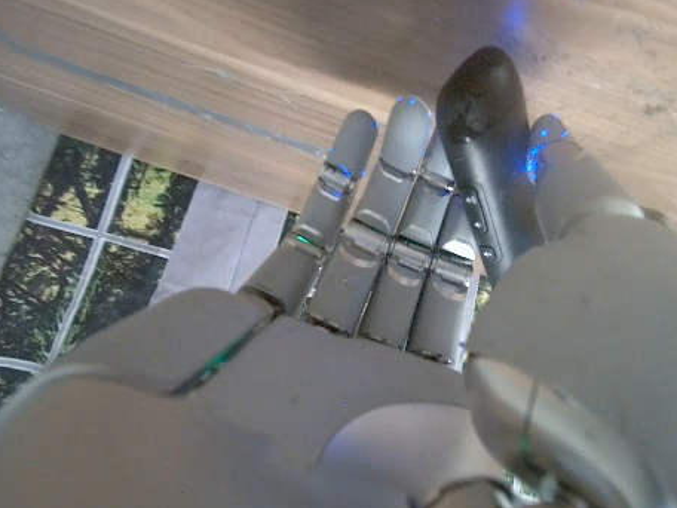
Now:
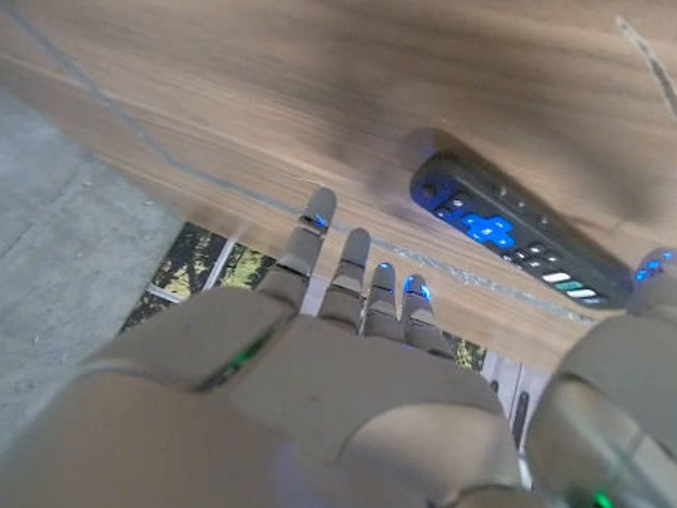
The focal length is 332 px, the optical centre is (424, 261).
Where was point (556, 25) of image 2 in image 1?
out of view
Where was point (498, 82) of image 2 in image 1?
out of view
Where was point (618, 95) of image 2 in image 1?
out of view
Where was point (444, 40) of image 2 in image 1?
out of view
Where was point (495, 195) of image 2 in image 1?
moved
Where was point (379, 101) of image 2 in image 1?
out of view
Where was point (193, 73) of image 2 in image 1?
out of view
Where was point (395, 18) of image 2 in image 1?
out of view
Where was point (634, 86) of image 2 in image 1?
out of view
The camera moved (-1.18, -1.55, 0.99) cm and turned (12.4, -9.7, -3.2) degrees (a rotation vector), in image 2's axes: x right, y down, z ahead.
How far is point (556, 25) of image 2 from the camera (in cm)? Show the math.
In image 1: out of view, so can't triangulate
Estimated depth ≈ 9.4 cm
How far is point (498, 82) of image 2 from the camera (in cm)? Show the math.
In image 1: out of view, so can't triangulate
Estimated depth ≈ 11.7 cm
